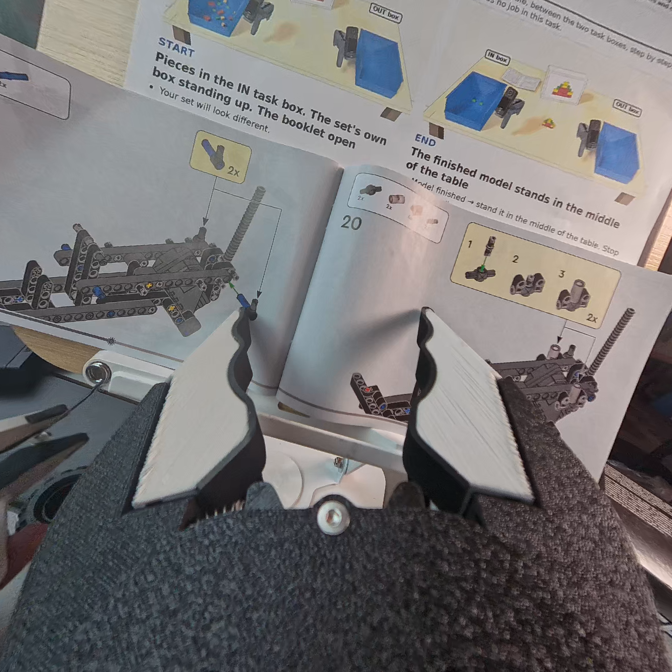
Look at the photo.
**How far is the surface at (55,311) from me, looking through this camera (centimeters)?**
14.5 centimeters.

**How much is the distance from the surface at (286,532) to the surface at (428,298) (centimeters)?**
12.6 centimeters.

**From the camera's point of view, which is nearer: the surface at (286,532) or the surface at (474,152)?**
The surface at (286,532).

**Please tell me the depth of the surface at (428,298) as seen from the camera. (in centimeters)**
14.8 centimeters.

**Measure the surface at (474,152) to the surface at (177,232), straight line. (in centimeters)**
15.7 centimeters.

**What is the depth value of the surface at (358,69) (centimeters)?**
14.0 centimeters.

